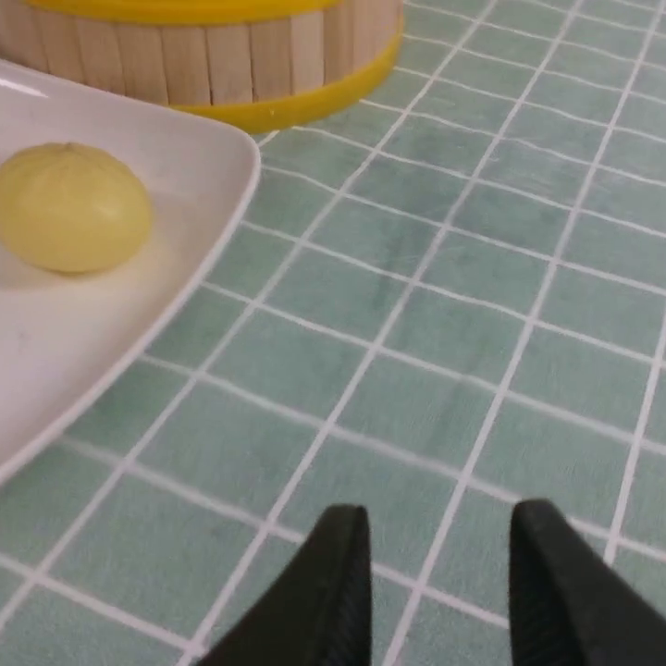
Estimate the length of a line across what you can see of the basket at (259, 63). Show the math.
Physical size: about 17.3 cm
Edges: (29, 66), (391, 66)
Size in the image = 391 - 29 = 362 px
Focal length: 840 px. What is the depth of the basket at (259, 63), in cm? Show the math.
Distance = focal length * physical size / size in the image = 840 * 17.3 / 362 = 40.1 cm
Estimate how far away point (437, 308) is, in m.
0.320
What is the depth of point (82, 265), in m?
0.292
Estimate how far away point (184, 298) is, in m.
0.283
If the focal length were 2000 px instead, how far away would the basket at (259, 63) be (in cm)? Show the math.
Distance = focal length * physical size / size in the image = 2000 * 17.3 / 362 = 95.6 cm
